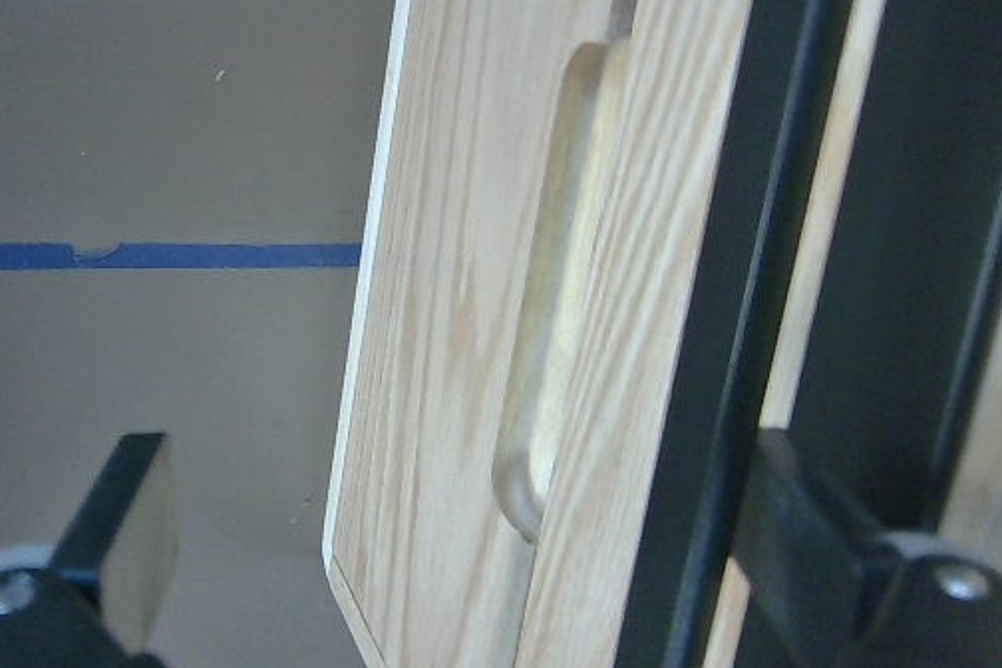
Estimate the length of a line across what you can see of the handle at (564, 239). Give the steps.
Actual size ≈ 13.0 cm
Opposite edges: (514, 524), (599, 45)
Size in pixels = √((599 − 514)² + (524 − 45)²) = 486 px
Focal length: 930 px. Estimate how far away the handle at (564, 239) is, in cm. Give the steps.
Depth = focal length × actual size / size in pixels = 930 × 13.0 / 486 = 24.9 cm
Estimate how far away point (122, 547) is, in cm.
11.4
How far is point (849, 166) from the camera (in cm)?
15.0
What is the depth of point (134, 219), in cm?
34.4
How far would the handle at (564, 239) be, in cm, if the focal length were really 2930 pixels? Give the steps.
Depth = focal length × actual size / size in pixels = 2930 × 13.0 / 486 = 78.4 cm
